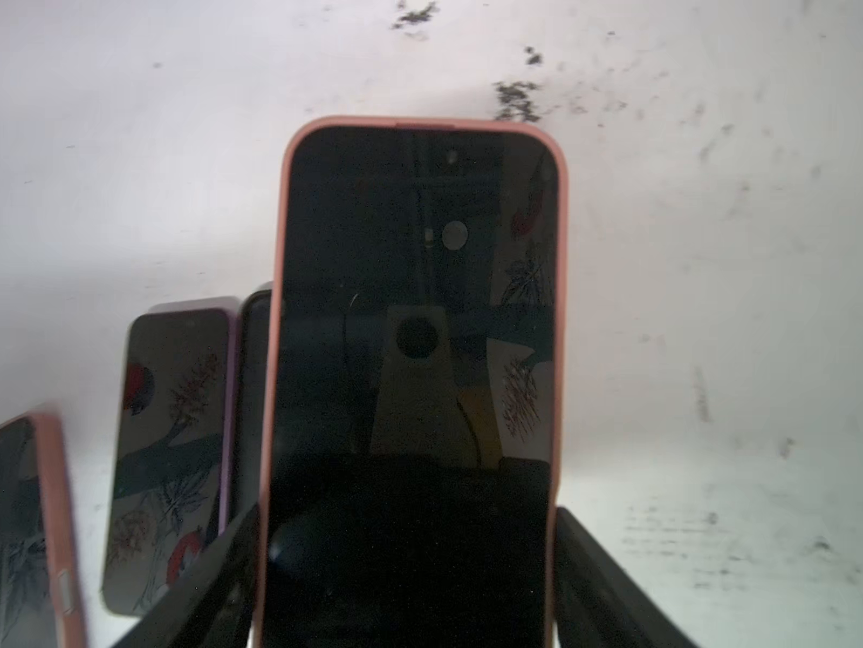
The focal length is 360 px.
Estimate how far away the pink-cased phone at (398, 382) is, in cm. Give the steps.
Real span ≈ 7.4 cm
Edges: (265, 382), (563, 382)
Apparent span = 563 - 265 = 298 px
Depth = focal length * real span / apparent span = 360 * 7.4 / 298 = 8.9 cm
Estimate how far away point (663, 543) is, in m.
0.150
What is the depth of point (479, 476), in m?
0.088
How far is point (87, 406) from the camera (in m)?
0.220
